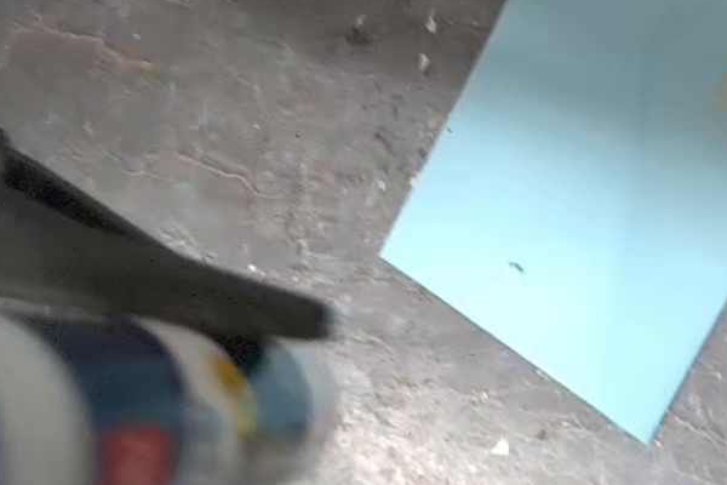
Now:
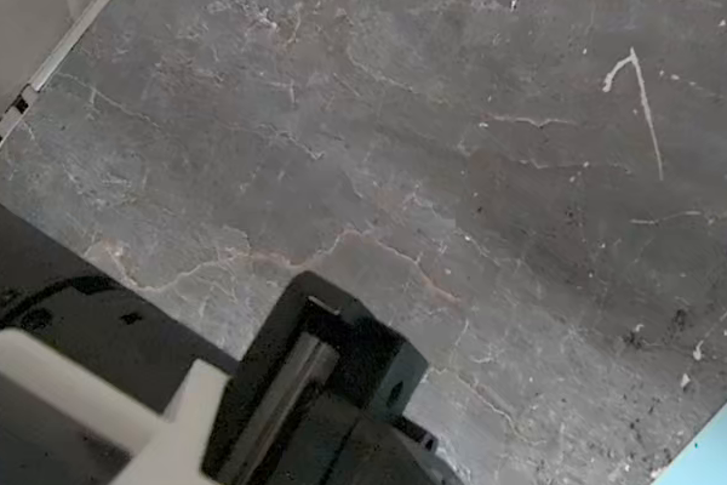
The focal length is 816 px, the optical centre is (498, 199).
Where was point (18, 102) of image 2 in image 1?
out of view
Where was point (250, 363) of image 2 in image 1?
moved
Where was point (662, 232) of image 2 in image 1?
out of view
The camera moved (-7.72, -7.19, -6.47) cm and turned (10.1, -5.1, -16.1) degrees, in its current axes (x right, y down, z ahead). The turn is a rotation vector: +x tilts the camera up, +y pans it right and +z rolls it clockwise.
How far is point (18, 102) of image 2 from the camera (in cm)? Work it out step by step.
In image 1: out of view, so can't triangulate
Depth by eye ≈ 60.2 cm
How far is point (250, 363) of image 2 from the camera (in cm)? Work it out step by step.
In image 1: it moved, so can't triangulate
Depth by eye ≈ 15.8 cm
